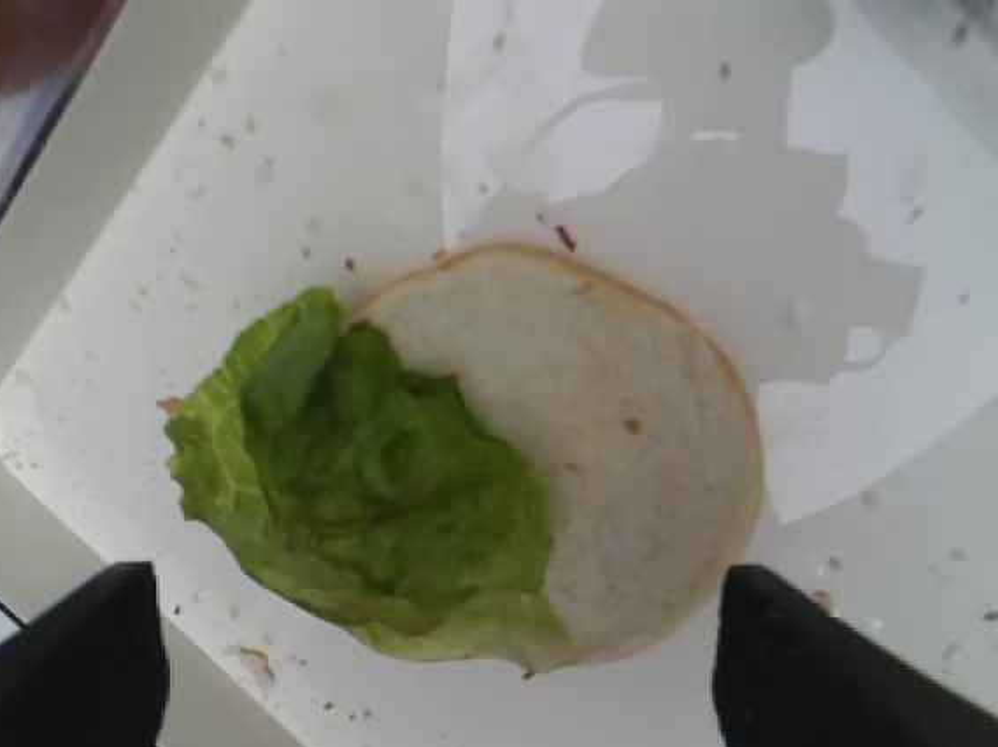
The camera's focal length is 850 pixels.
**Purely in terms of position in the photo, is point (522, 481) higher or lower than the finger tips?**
higher

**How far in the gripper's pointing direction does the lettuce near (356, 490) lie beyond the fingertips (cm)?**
approximately 4.4 cm

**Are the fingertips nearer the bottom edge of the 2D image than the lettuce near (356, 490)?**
yes

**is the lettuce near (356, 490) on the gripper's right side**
no

